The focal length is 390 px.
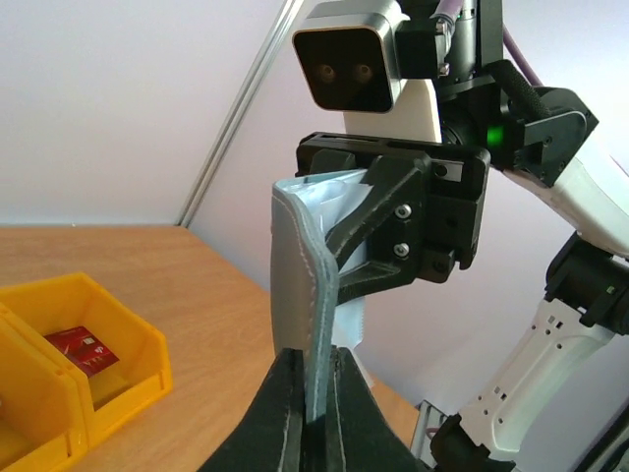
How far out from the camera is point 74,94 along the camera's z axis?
62.6 cm

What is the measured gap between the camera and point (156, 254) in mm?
790

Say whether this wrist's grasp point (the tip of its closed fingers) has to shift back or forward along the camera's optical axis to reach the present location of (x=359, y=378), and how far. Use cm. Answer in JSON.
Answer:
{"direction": "back", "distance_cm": 1.8}

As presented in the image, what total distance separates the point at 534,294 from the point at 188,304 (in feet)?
2.120

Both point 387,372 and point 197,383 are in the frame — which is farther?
point 387,372

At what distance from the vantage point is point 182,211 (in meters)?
1.003

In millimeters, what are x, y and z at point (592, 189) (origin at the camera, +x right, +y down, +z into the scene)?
(224, -35, 304)

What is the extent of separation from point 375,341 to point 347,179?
0.735 m

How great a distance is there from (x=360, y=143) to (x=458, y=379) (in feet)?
2.424

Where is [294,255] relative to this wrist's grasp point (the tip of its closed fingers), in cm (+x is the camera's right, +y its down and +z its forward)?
(-0.5, -2.8, 0.0)

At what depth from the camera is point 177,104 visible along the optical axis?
81.3cm

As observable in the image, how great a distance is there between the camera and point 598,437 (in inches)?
27.33

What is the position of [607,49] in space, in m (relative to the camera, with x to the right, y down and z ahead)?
(0.517, -0.320, 0.666)

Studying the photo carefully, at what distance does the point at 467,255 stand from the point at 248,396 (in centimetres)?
45.7

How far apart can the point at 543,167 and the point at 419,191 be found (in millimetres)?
148

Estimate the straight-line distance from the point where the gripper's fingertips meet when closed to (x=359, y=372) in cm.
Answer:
1.9

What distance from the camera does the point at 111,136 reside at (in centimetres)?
72.3

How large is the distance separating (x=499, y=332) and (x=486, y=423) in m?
0.345

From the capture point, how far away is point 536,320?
45.1 cm

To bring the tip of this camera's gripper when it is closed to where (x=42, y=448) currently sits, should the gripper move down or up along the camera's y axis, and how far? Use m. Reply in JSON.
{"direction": "down", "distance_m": 0.140}

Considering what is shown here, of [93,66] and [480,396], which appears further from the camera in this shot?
[93,66]

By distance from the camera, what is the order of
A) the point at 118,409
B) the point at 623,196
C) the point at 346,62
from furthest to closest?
the point at 118,409, the point at 623,196, the point at 346,62

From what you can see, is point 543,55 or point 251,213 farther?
point 251,213

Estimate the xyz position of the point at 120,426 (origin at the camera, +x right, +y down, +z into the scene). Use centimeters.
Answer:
(-18.9, 19.1, 37.7)

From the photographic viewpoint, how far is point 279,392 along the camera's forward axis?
7.0 cm

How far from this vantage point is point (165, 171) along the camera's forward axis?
2.903ft

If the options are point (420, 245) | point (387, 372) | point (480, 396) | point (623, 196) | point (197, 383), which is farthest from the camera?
point (387, 372)
